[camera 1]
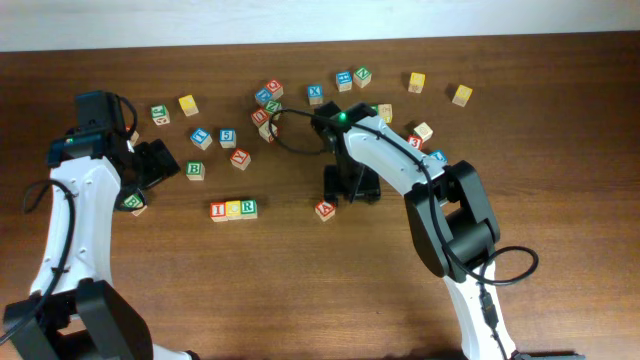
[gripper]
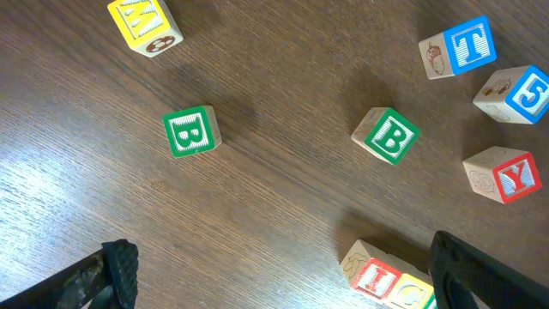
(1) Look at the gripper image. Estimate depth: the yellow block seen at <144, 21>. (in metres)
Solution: 0.174 m.
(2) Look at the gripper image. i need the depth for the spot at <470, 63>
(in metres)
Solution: 0.185 m.
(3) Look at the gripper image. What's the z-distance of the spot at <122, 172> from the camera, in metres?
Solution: 0.221 m.
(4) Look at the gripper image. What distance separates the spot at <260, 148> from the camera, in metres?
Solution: 0.221 m.
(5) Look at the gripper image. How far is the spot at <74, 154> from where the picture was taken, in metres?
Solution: 0.217 m.
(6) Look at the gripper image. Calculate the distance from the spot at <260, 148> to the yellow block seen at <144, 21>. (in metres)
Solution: 0.116 m.
